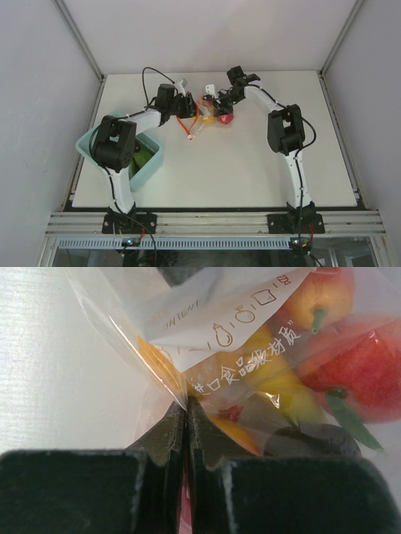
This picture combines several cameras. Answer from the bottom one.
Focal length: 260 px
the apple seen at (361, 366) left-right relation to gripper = right
